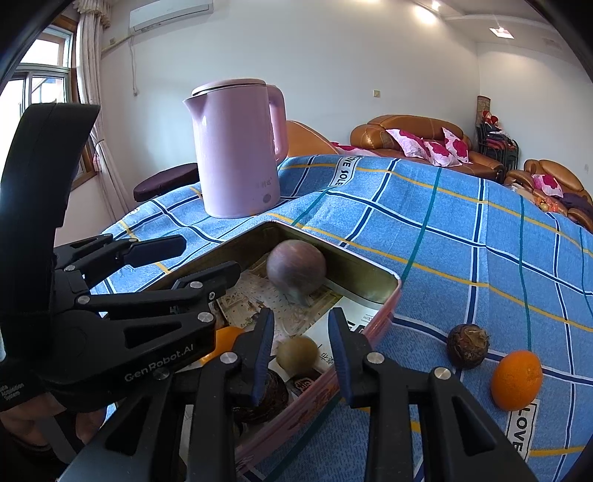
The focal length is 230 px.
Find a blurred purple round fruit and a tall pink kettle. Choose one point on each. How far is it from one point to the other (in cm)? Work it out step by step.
Blurred purple round fruit: at (297, 269), depth ≈ 16.6 cm
Tall pink kettle: at (237, 148), depth ≈ 29.0 cm
Difference across the image ≈ 18.3 cm
Depth difference = 29.0 − 16.6 = 12.4 cm
Straight-line distance = √(difference across the image² + depth difference²) = √(18.3² + 12.4²) = 22.1 cm
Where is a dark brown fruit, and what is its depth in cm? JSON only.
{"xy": [467, 347], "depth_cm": 11.9}
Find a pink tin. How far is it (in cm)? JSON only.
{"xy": [393, 293], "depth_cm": 13.5}
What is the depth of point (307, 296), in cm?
19.9
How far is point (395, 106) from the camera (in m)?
2.148
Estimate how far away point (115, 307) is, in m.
0.075
